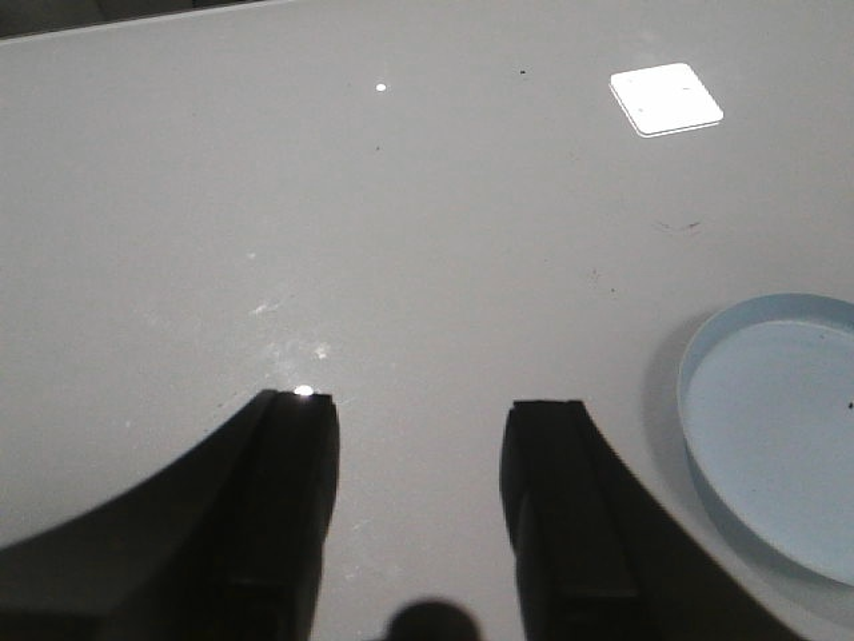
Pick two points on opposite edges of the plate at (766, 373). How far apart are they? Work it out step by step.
Physical size ≈ 16.0 cm
Opposite edges: (765, 297), (765, 541)
Size in pixels = 541 − 297 = 244 px
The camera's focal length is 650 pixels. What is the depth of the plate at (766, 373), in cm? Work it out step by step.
Distance from the camera = focal length × physical size / size in pixels = 650 × 16.0 / 244 = 42.6 cm
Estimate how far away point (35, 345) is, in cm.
45.5
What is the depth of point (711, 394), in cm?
41.7
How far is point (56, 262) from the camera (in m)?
0.50
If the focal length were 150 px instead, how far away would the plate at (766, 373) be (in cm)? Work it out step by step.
Distance from the camera = focal length × physical size / size in pixels = 150 × 16.0 / 244 = 9.8 cm
